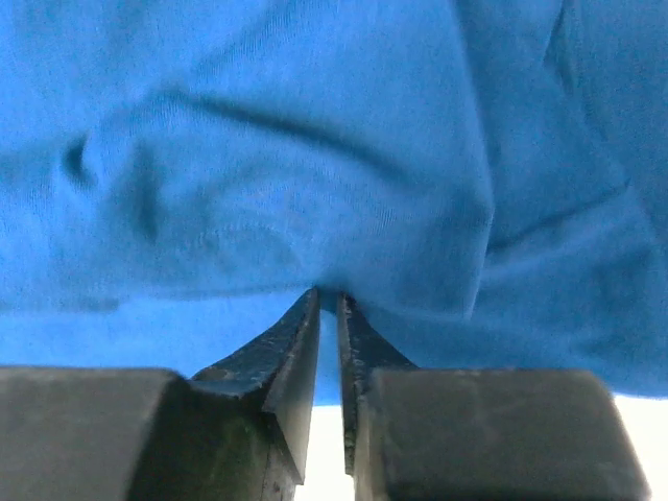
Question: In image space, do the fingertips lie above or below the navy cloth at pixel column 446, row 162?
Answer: below

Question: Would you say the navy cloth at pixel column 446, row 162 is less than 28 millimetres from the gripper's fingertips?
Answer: nope

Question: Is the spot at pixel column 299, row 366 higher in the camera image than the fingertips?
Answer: nope

